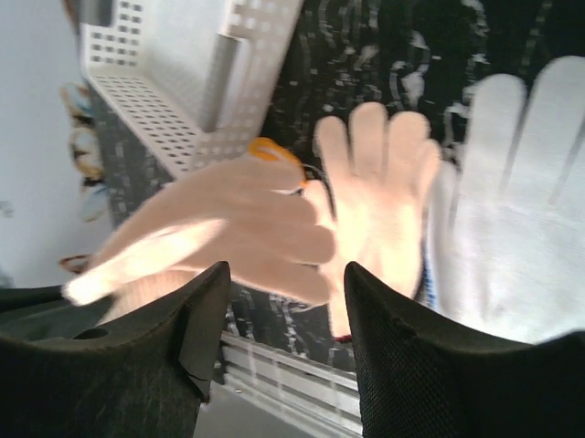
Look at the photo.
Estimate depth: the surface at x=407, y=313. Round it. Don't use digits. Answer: Nine centimetres.
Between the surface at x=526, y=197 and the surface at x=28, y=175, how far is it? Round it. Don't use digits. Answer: Eighty-two centimetres.
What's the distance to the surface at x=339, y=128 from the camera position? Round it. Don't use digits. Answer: Thirty-one centimetres.
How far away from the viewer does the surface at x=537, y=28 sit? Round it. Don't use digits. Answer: Twenty centimetres.
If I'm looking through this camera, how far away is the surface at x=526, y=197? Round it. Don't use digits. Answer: Twenty-two centimetres.
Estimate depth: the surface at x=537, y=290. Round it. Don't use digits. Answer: Twenty-two centimetres.
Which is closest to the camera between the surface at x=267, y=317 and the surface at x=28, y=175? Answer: The surface at x=267, y=317.
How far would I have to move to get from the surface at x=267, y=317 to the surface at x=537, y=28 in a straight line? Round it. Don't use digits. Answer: Thirty-seven centimetres.
